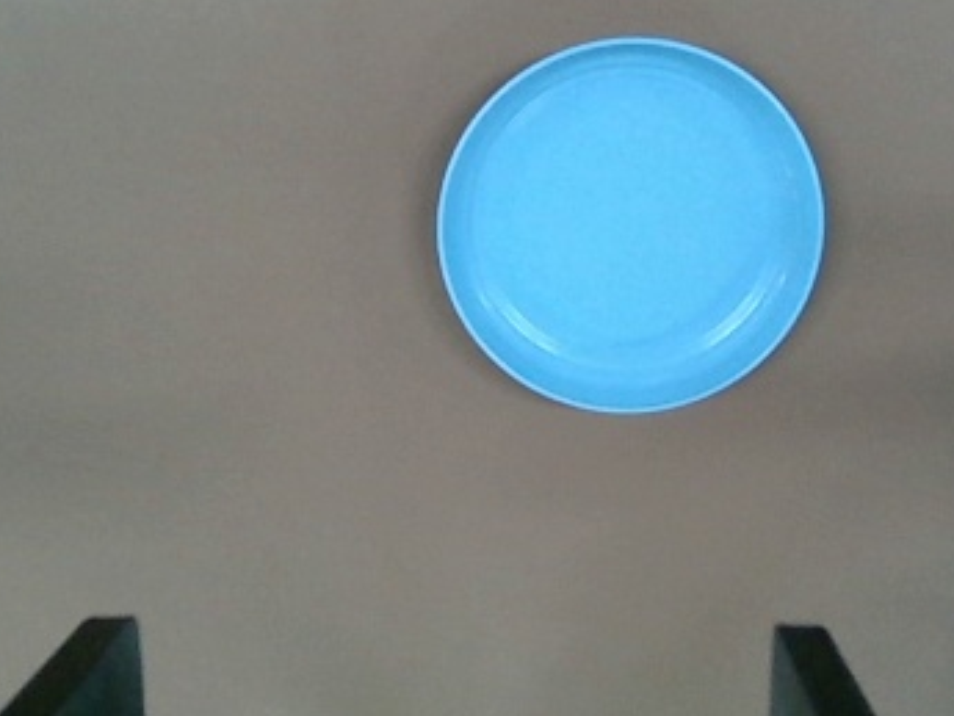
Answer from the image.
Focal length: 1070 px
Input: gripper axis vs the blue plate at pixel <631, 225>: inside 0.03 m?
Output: no
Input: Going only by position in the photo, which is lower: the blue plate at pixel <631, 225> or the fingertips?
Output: the fingertips
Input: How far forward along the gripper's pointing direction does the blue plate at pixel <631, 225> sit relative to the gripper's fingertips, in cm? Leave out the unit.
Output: 41.3
